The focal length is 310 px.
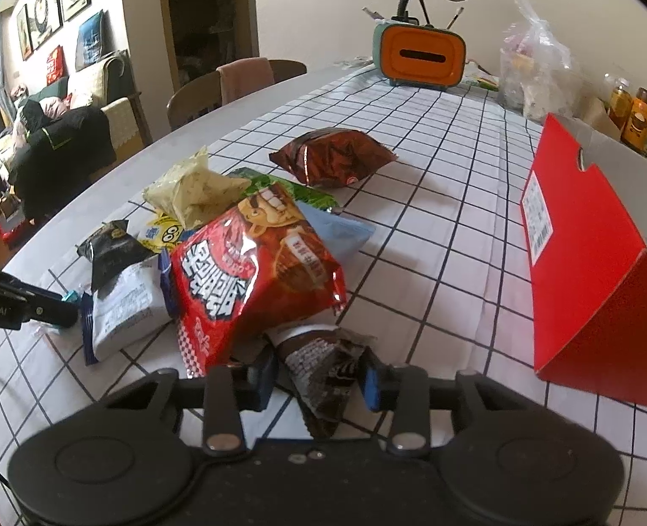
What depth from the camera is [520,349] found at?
0.552ft

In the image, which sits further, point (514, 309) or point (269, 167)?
point (269, 167)

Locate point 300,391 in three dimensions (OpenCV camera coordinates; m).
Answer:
(-0.010, 0.054, 0.124)

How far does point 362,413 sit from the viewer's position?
0.147m

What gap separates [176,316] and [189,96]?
622mm

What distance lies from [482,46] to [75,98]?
228.4cm

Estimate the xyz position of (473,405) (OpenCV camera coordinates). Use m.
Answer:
(0.038, 0.035, 0.067)

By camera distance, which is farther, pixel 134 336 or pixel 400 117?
pixel 400 117

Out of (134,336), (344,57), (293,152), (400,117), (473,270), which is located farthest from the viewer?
(344,57)

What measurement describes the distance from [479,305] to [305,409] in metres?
0.135

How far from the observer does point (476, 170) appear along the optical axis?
12.96 inches

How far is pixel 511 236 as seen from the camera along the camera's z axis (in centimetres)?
24.7

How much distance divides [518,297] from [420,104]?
44.2 centimetres

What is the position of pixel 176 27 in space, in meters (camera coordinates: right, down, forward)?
(-1.429, -2.366, 2.213)

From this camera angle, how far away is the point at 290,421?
0.144 m

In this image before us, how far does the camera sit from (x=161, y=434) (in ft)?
0.171

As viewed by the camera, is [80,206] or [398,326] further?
[80,206]

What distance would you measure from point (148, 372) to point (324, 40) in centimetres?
121.2

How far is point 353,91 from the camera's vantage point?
541 millimetres

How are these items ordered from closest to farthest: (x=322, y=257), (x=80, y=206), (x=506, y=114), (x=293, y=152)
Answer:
(x=322, y=257) < (x=293, y=152) < (x=80, y=206) < (x=506, y=114)

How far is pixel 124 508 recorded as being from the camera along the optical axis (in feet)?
0.101

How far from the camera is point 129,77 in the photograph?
1437 millimetres

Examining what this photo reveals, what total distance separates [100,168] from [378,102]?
160.6cm
